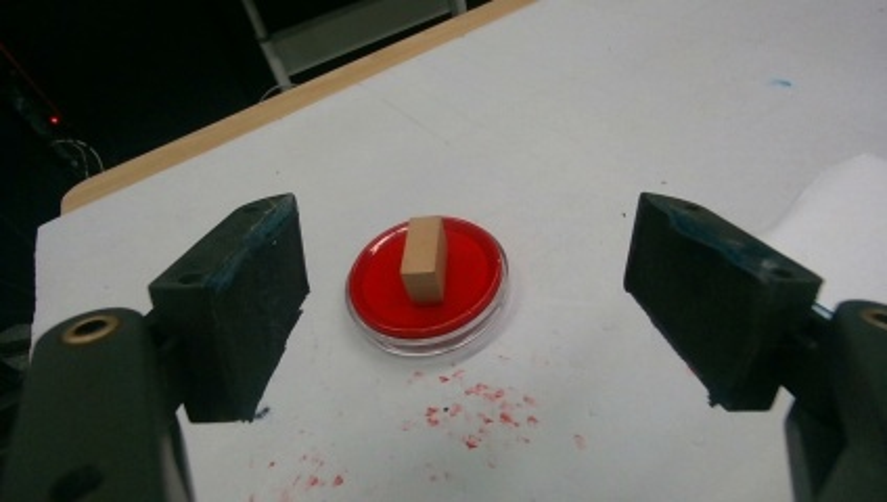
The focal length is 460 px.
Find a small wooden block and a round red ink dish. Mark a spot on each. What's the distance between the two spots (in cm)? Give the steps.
Small wooden block: pixel (423, 262), depth ≈ 19.6 cm
Round red ink dish: pixel (415, 329), depth ≈ 19.9 cm
Difference in the image plane ≈ 3.0 cm
Depth difference = 19.9 − 19.6 = 0.3 cm
Straight-line distance = √(difference in the image plane² + depth difference²) = √(3.0² + 0.3²) = 3.0 cm
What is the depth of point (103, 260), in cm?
30.2
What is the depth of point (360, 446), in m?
0.182
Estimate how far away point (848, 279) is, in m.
0.194
